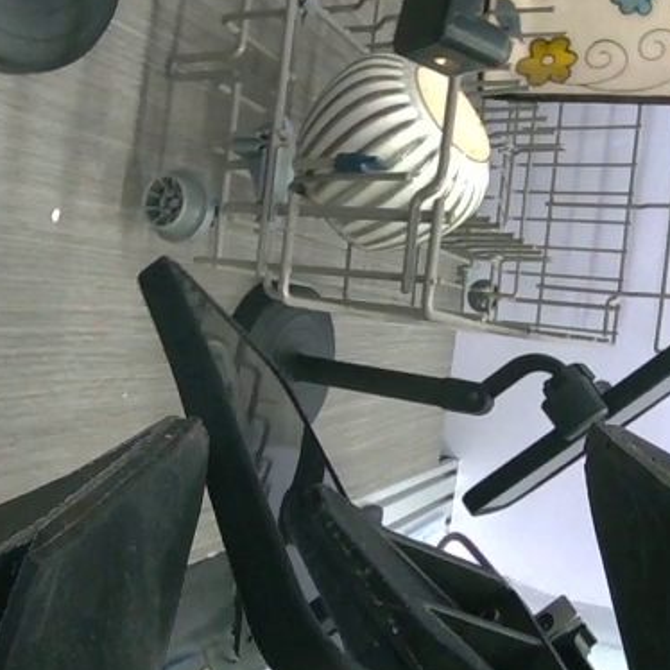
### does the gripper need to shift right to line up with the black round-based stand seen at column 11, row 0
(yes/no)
No.

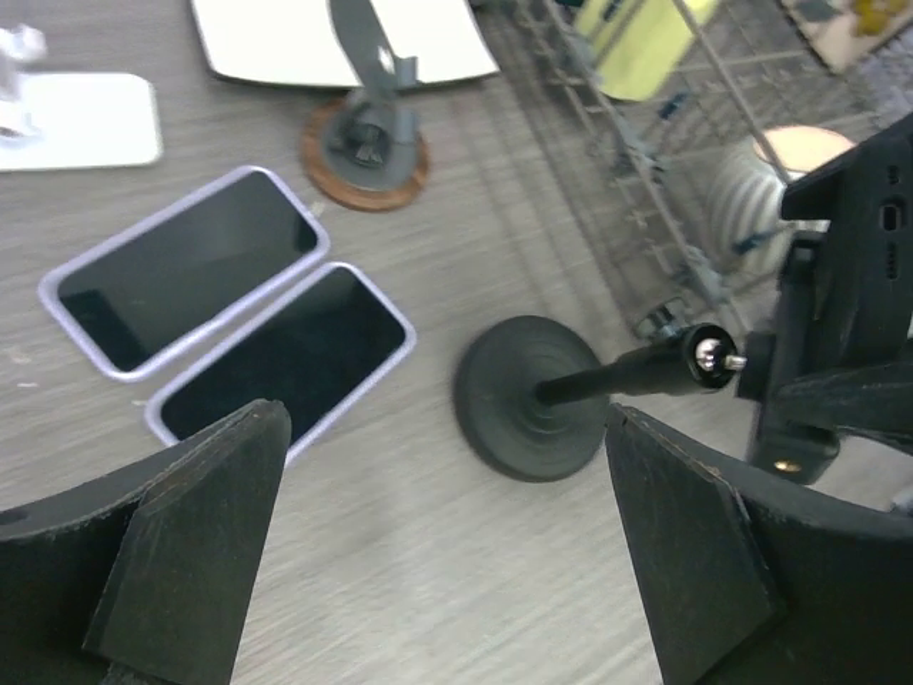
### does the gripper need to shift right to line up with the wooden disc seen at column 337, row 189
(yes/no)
No.

